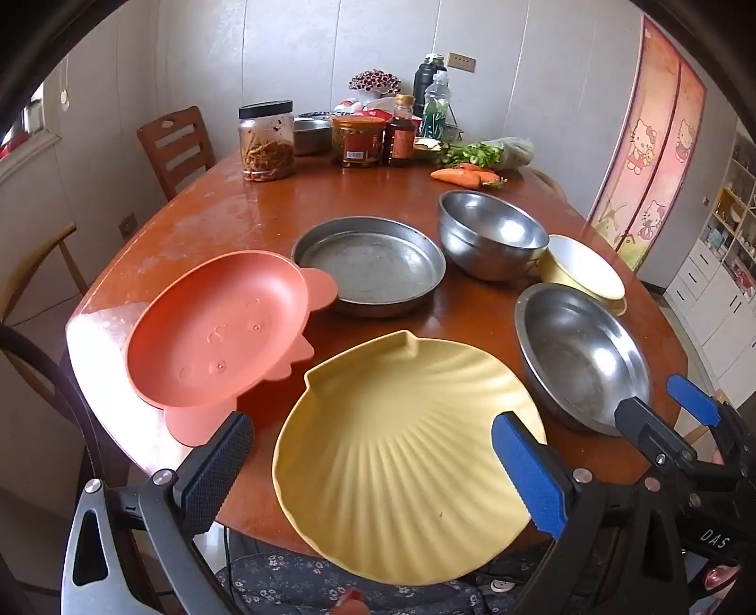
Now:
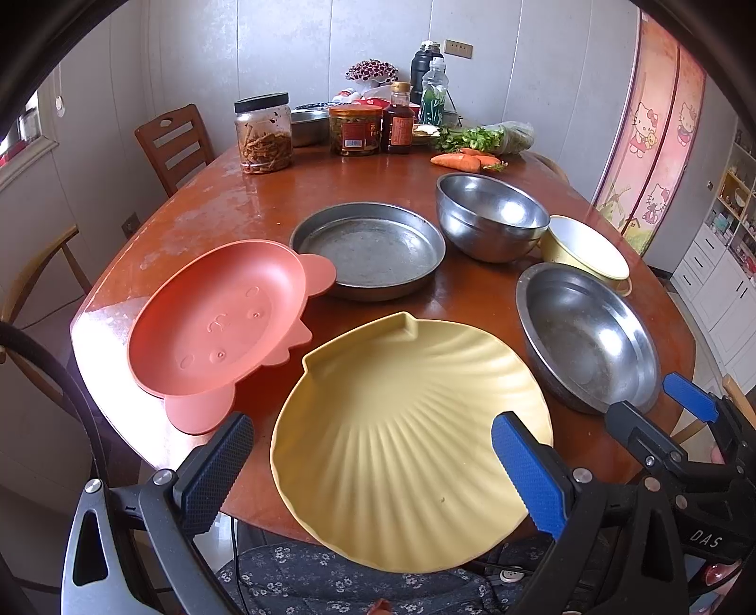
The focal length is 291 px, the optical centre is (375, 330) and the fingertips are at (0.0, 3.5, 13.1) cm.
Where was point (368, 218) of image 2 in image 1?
[369, 233]
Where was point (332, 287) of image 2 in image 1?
[334, 303]
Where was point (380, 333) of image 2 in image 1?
[381, 351]
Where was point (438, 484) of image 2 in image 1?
[436, 500]
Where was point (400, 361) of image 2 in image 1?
[401, 379]
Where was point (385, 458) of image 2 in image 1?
[385, 475]
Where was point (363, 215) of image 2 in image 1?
[364, 229]
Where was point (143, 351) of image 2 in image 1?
[141, 359]
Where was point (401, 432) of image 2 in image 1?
[401, 449]
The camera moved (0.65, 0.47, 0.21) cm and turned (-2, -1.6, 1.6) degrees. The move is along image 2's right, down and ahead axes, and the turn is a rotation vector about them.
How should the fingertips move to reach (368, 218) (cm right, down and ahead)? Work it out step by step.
Same point in image 1: (369, 233)
Lens distortion: small
Without the rotation = (369, 233) rotated by (2, 1.6, -1.6) degrees = (374, 222)
Disparity in x = 374 - 368 = 6 px, too small to triangulate
Depth by eye ≈ 30.1 cm
Right of the camera ≈ -0.7 cm
Down from the camera ≈ -12.2 cm
Offset = (right, down, depth) - fingertips = (-0.7, -12.2, 30.1) - (0.0, 3.5, 13.1) = (-0.7, -15.7, 17.0) cm
Between the fingers? no
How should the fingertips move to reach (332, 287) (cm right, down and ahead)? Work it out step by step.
Same point in image 1: (334, 303)
Lens distortion: small
Without the rotation = (334, 303) rotated by (2, 1.6, -1.6) degrees = (341, 294)
Disparity in x = 341 - 332 = 9 px, too small to triangulate
Depth by eye ≈ 21.5 cm
Right of the camera = (x - centre x) × depth / focal length = (332 - 375) × 21.5 / 291 = -3.2 cm
Down from the camera = (y - centre y) × depth / focal length = (287 - 330) × 21.5 / 291 = -3.2 cm
Offset = (right, down, depth) - fingertips = (-3.2, -3.2, 21.5) - (0.0, 3.5, 13.1) = (-3.2, -6.7, 8.4) cm
Between the fingers? no
